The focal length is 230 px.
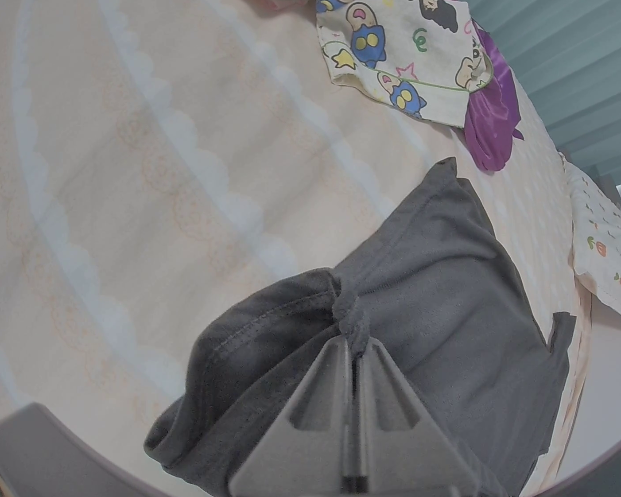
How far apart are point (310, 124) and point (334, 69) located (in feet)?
0.194

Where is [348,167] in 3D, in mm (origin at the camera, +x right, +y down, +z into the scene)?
(23, -52, 141)

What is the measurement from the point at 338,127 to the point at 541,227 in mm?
424

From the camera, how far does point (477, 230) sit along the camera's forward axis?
0.156 metres

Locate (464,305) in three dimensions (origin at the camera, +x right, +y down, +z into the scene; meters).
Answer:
(0.115, 0.047, 0.150)

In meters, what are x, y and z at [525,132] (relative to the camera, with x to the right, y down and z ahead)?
(0.508, -0.273, 0.357)

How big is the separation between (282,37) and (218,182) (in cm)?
13.0

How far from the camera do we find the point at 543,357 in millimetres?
183

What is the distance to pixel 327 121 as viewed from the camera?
0.140 metres

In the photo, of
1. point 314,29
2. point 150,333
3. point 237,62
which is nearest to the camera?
point 150,333

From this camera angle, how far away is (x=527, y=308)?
18.8 cm

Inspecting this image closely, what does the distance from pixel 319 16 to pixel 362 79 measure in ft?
0.243

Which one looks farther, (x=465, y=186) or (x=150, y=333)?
(x=465, y=186)

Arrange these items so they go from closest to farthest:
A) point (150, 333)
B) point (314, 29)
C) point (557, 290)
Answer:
1. point (150, 333)
2. point (314, 29)
3. point (557, 290)

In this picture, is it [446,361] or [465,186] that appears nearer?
[446,361]

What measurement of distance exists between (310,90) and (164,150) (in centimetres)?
10.1

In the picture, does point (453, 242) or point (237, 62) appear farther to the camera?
point (453, 242)

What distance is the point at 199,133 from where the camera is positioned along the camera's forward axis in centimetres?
10.9

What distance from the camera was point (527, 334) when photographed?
176 mm

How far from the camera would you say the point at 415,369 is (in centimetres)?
12.7

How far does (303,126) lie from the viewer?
0.133m

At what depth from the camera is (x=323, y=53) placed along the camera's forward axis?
0.480 ft

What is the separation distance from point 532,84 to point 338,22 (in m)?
1.424
